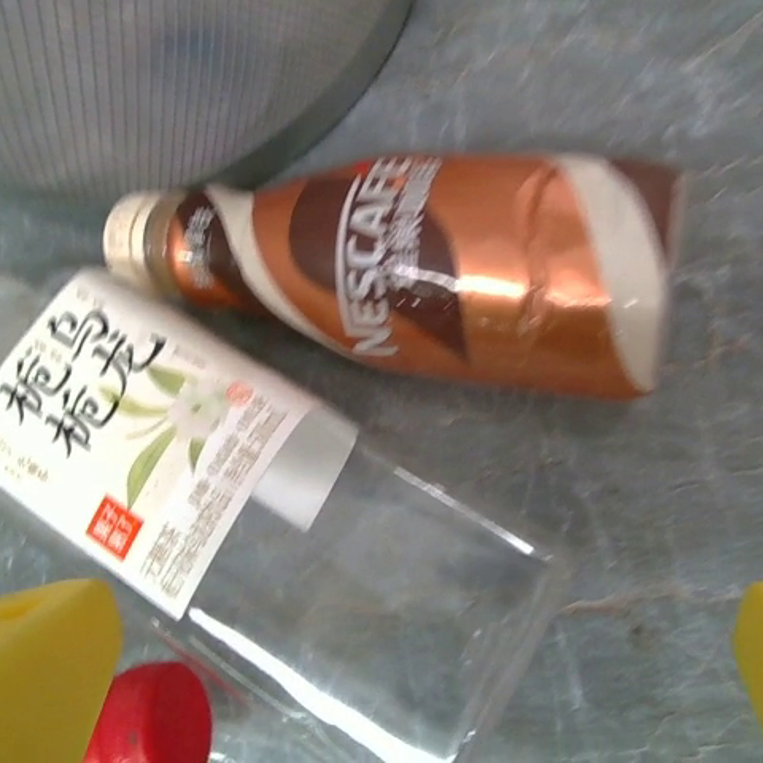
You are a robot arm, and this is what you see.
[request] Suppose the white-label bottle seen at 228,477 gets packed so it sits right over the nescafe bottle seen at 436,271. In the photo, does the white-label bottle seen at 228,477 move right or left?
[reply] right
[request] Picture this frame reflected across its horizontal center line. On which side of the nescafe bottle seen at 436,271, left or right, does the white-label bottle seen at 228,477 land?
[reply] left
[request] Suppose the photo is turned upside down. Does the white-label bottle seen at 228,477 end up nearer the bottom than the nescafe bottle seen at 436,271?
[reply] no
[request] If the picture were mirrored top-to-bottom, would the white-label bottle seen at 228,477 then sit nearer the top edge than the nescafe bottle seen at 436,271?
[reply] yes
